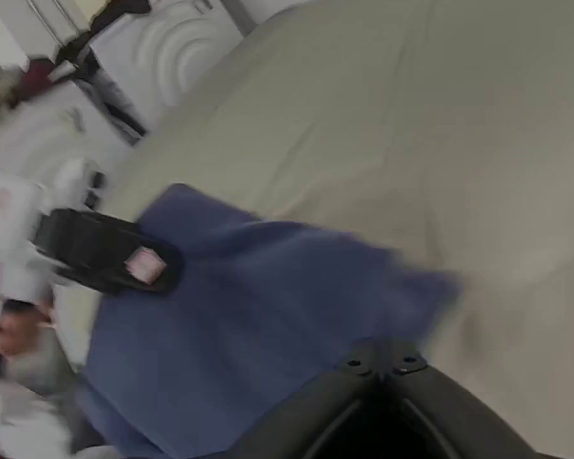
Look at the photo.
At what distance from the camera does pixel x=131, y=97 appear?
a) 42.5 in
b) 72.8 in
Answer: a)
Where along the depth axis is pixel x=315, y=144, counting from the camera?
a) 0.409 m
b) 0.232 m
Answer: a)
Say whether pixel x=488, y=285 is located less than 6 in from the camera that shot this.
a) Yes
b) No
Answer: b)
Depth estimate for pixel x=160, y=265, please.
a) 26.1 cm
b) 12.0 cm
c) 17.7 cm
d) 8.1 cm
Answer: a)
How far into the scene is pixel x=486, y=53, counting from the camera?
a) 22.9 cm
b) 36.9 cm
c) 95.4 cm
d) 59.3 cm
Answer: b)
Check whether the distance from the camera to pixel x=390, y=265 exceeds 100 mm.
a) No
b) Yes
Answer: b)
